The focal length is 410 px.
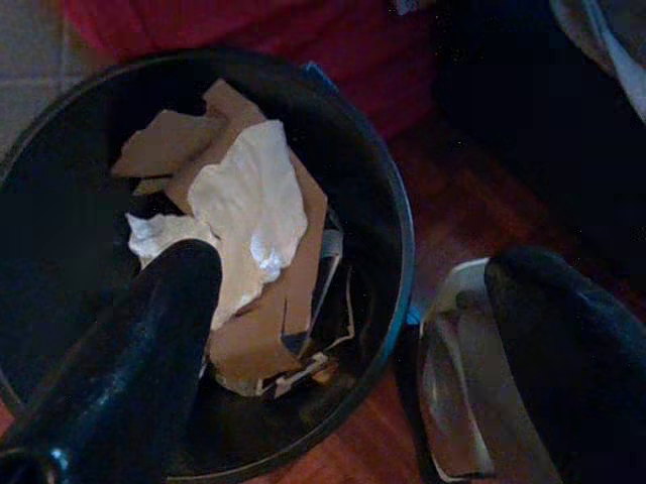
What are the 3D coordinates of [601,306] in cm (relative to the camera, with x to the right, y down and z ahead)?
(4.6, 1.1, 7.0)

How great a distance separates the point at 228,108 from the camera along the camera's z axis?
0.281 meters

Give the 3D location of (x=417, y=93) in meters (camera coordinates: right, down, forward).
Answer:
(0.101, -0.170, 0.469)

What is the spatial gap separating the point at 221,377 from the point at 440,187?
1.110 feet

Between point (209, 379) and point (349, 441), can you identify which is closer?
point (209, 379)

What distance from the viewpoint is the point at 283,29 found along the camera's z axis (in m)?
0.266

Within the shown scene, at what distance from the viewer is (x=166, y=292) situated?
73mm

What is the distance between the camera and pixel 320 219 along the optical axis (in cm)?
29.4

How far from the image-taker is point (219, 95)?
0.272m

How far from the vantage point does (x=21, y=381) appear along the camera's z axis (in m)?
0.228

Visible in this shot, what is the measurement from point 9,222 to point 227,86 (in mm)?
157

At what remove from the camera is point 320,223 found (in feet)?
0.961

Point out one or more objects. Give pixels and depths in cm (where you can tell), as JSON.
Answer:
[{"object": "pale slipper", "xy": [458, 404]}, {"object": "round black bin", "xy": [389, 203], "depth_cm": 24.5}]

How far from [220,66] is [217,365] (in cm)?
22.0

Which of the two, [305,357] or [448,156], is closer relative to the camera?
[305,357]

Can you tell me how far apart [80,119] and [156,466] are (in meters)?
0.257

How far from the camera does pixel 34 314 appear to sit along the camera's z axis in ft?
0.845
